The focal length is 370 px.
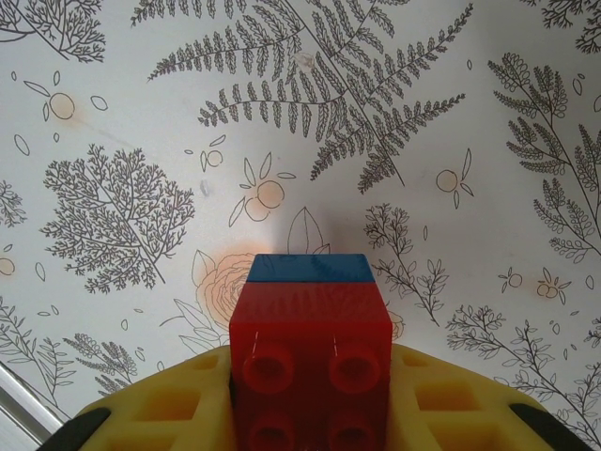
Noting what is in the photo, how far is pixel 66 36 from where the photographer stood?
0.12 meters

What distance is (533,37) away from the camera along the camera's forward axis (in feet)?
0.41

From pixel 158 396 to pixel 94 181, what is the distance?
0.10 metres

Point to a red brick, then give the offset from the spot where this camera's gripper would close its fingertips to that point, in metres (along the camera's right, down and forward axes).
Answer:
(309, 348), offset (0.000, -0.009, -0.015)

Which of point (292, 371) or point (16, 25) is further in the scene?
point (16, 25)

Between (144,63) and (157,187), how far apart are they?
1.74 inches

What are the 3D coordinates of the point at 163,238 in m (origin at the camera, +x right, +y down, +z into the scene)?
(-0.055, 0.005, 0.146)

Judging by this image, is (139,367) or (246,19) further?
(139,367)

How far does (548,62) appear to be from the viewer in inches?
4.95

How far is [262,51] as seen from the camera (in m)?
0.13

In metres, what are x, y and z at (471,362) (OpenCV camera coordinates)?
(0.074, 0.060, 0.160)

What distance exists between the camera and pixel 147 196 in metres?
0.14

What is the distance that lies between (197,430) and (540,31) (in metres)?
0.15

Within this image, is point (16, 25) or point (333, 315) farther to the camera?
point (16, 25)

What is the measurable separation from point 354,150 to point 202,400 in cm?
9.8

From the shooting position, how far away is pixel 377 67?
0.417 feet

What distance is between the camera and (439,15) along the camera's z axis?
0.401ft

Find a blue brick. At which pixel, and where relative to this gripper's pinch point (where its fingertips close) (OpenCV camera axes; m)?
[308,268], offset (0.000, -0.024, 0.010)

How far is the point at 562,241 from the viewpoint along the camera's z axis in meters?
0.14
